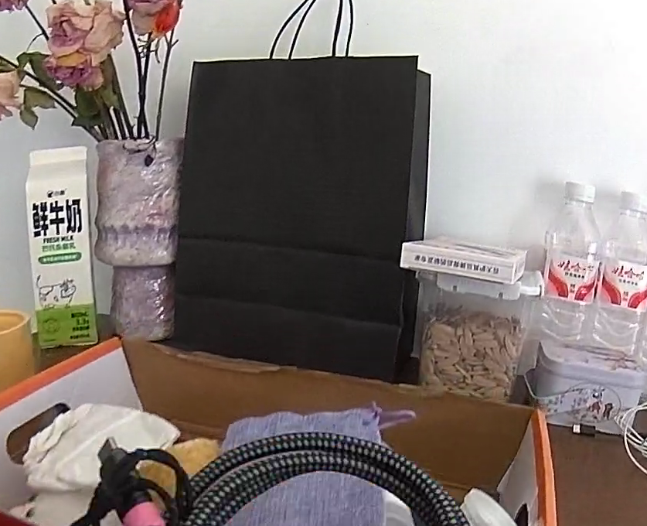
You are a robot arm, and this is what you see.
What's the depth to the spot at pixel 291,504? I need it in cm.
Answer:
22.8
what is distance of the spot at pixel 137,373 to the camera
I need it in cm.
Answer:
44.2
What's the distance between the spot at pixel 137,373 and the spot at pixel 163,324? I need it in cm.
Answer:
22.3
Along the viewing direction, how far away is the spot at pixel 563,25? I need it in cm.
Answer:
56.6
